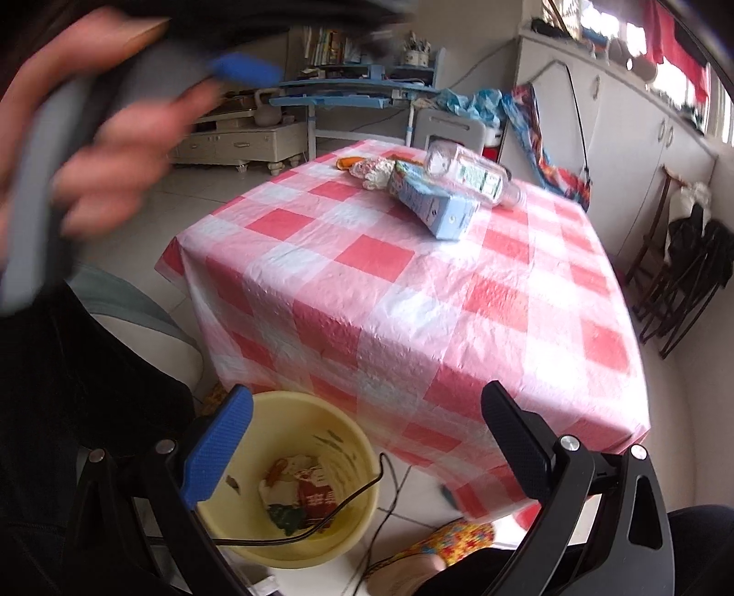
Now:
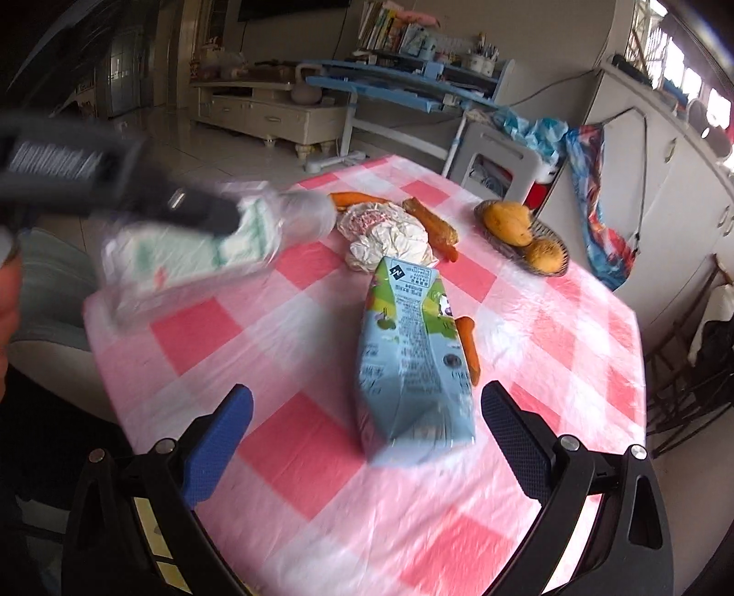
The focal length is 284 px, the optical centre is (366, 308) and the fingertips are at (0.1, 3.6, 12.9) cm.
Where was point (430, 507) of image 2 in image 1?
[461, 272]
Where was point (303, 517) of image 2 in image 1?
[388, 281]
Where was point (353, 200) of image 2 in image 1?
[354, 161]
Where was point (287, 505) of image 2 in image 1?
[377, 277]
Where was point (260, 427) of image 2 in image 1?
[346, 250]
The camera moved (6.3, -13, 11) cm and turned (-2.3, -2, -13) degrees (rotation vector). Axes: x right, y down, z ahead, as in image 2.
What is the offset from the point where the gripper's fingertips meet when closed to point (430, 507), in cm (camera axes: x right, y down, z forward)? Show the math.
Same point in image 1: (461, 272)
Lens distortion: too large to triangulate
Depth ~ 12.5 cm
Right of the camera ~ 3.5 cm
Down from the camera ~ 11.0 cm
Offset = (right, down, depth) - fingertips = (3.5, 11.0, 12.5) - (0.1, 3.6, 12.9) = (3.4, 7.4, -0.4) cm
Between the fingers? no
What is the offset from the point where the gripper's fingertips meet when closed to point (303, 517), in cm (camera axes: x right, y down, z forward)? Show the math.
Same point in image 1: (388, 281)
Lens distortion: too large to triangulate
Depth ~ 11.1 cm
Right of the camera ~ -3.2 cm
Down from the camera ~ 10.6 cm
Offset = (right, down, depth) - fingertips = (-3.2, 10.6, 11.1) - (0.1, 3.6, 12.9) = (-3.3, 7.0, -1.8) cm
Between the fingers? no
